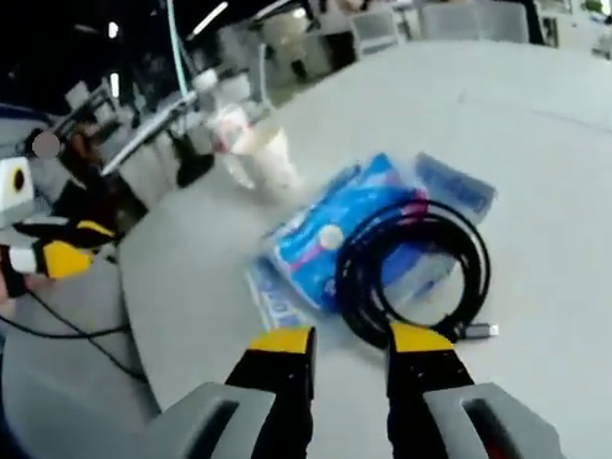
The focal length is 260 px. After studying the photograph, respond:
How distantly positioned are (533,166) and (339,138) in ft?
0.89

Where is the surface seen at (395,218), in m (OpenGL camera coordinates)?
(0.068, 0.008, -0.193)

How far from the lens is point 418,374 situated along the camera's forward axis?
0.224 ft

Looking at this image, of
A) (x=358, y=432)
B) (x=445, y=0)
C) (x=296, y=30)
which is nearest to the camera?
(x=358, y=432)

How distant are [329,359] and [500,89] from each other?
1.573 feet

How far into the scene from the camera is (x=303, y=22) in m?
3.15

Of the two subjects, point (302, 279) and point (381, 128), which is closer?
point (302, 279)

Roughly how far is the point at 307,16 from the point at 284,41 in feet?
1.84

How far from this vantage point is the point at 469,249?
0.15 metres

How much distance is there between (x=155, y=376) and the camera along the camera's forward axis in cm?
20.7

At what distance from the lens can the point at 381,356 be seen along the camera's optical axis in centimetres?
15.4

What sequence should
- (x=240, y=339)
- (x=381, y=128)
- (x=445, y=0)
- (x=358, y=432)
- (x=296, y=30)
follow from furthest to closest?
(x=296, y=30), (x=445, y=0), (x=381, y=128), (x=240, y=339), (x=358, y=432)

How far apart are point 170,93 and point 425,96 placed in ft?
1.76

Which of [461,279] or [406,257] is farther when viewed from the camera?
[406,257]

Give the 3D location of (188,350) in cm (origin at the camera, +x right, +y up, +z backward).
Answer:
(-11.6, -11.7, -21.8)

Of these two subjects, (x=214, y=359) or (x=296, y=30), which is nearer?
(x=214, y=359)

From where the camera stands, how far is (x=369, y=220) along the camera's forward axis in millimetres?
191

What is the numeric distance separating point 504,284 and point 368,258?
103 mm

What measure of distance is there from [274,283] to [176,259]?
19.3 cm

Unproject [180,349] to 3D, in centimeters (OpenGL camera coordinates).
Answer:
(-12.7, -11.9, -22.1)

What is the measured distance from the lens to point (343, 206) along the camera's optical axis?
0.21m

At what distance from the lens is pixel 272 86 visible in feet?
13.07

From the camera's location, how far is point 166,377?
202 millimetres
